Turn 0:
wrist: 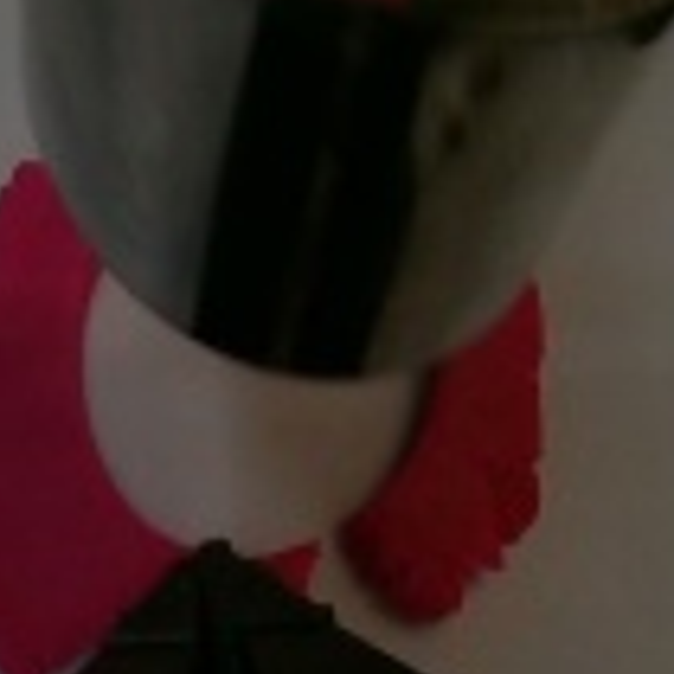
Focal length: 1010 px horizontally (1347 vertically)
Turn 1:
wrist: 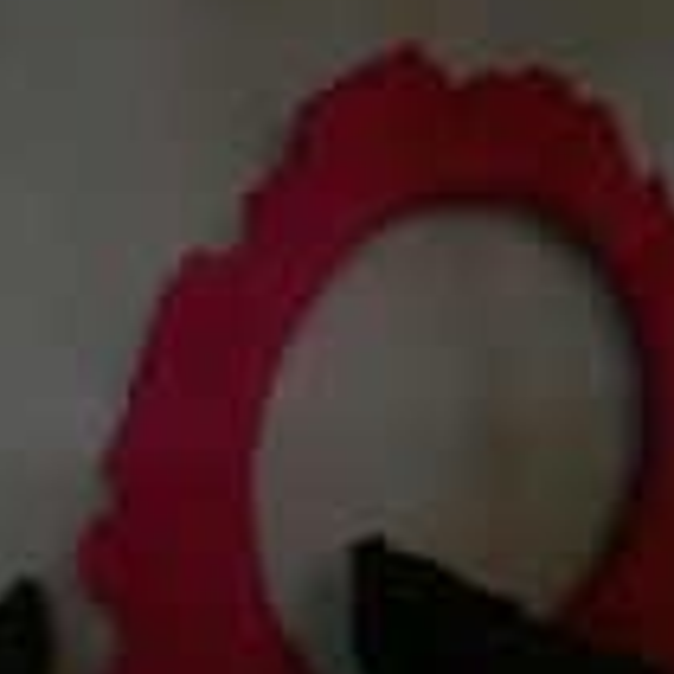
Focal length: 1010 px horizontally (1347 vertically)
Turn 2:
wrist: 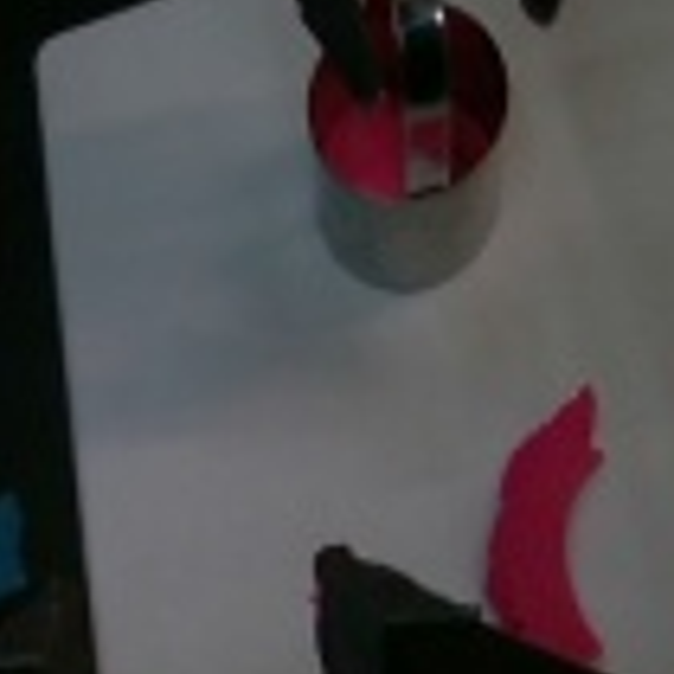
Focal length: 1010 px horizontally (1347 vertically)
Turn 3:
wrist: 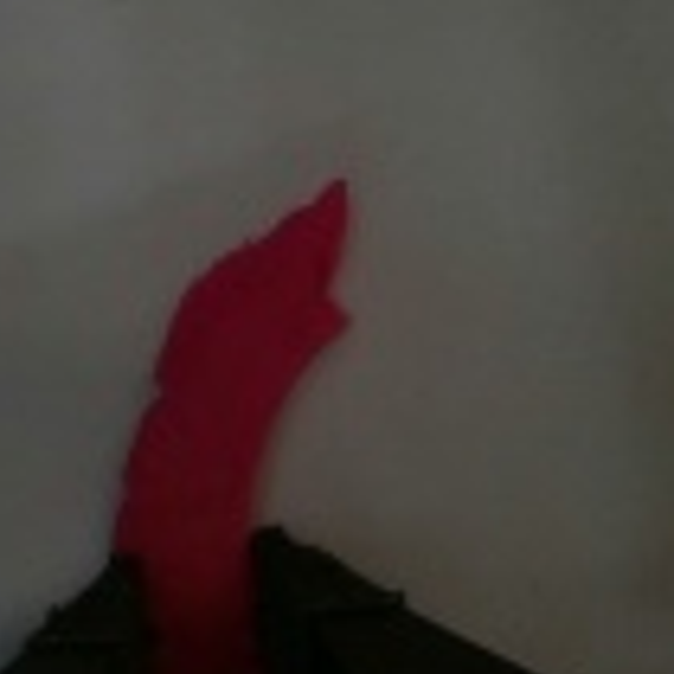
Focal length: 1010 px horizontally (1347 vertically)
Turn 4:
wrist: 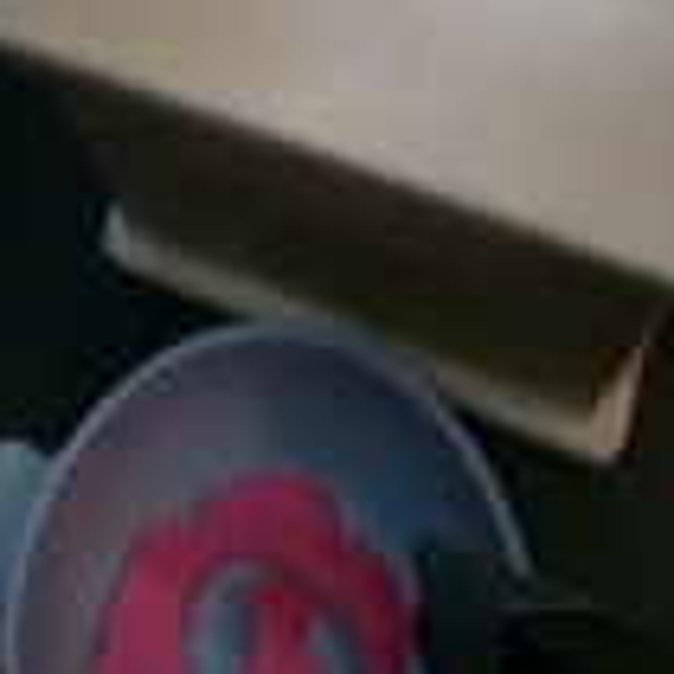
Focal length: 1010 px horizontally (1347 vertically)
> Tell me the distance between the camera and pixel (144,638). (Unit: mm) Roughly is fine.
249
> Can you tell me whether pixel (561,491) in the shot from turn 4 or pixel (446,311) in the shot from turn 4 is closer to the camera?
pixel (446,311) in the shot from turn 4
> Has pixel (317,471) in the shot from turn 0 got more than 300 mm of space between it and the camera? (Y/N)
N.
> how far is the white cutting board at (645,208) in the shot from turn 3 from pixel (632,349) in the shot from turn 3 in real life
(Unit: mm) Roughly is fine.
13
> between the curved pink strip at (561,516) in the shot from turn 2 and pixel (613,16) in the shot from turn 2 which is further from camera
pixel (613,16) in the shot from turn 2
